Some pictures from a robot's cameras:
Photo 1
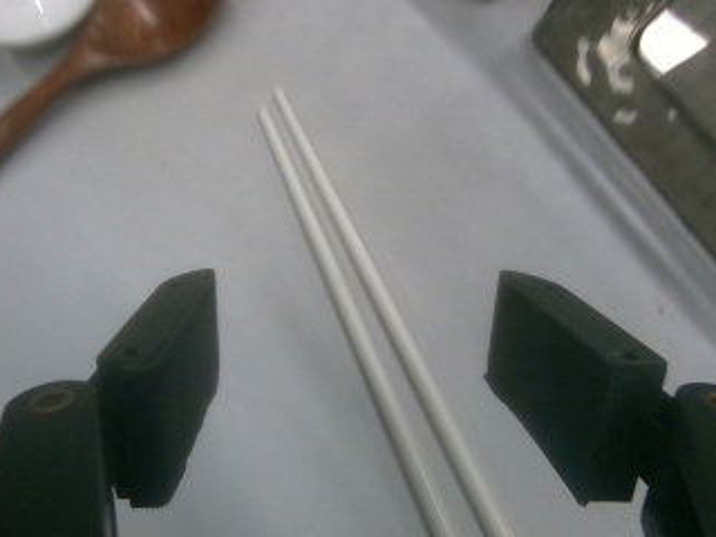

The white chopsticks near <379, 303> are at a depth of 179 millimetres.
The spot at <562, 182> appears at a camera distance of 204 millimetres.
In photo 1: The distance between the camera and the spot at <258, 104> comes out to 190 millimetres.
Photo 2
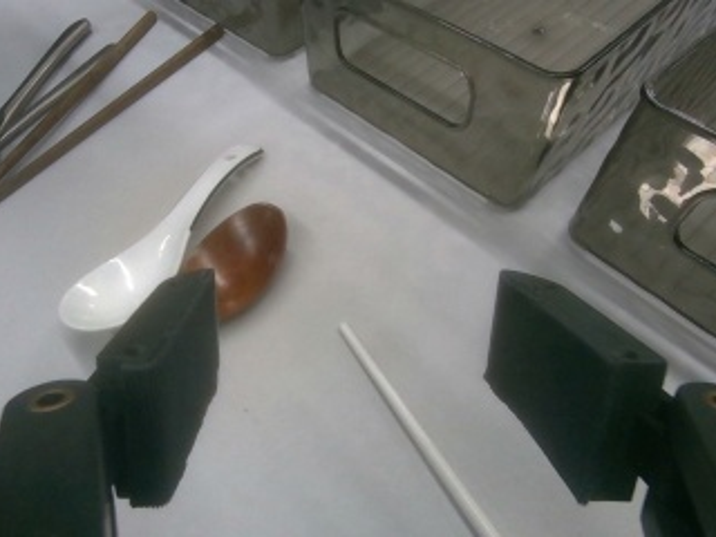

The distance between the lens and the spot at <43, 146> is 275 millimetres.
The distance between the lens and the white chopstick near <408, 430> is 187 millimetres.
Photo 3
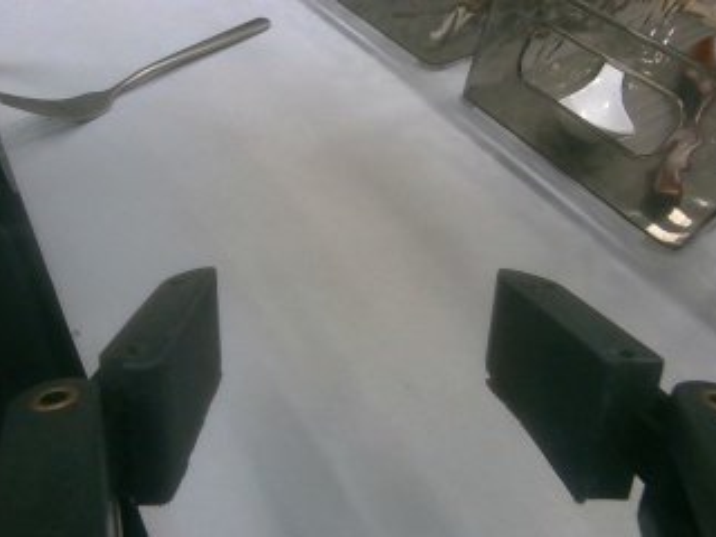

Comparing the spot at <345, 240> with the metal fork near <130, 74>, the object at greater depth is the metal fork near <130, 74>.
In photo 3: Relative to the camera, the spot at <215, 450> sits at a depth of 161 millimetres.
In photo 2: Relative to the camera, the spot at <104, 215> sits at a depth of 246 millimetres.
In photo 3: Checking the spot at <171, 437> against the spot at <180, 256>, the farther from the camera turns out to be the spot at <180, 256>.
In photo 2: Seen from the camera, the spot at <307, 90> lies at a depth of 294 millimetres.
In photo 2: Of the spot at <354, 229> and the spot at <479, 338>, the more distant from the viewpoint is the spot at <354, 229>.
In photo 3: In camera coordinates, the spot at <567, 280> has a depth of 229 millimetres.
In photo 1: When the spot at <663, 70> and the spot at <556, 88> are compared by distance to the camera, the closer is the spot at <663, 70>.
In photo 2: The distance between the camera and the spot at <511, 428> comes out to 188 millimetres.
